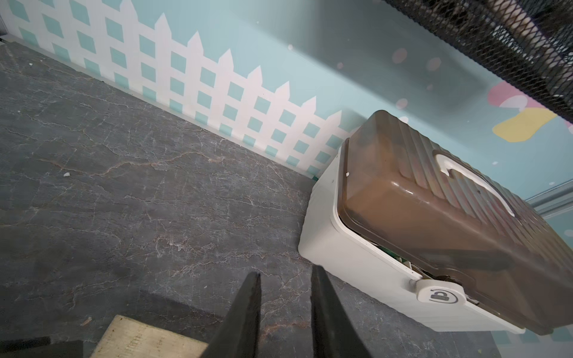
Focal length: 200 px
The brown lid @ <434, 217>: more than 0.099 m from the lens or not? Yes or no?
yes
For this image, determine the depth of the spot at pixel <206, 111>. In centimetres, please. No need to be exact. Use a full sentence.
The spot at pixel <206, 111> has a depth from the camera of 46 cm.
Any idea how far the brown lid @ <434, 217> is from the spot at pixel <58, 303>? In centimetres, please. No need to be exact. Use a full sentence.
The brown lid @ <434, 217> and the spot at pixel <58, 303> are 41 cm apart.
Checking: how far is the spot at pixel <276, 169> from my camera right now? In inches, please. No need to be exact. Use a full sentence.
Looking through the camera, the spot at pixel <276, 169> is about 18 in away.
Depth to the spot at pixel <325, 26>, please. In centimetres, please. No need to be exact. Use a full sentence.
The spot at pixel <325, 26> has a depth from the camera of 33 cm.
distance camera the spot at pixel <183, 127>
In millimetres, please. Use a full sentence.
From the lens, the spot at pixel <183, 127> is about 421 mm away.
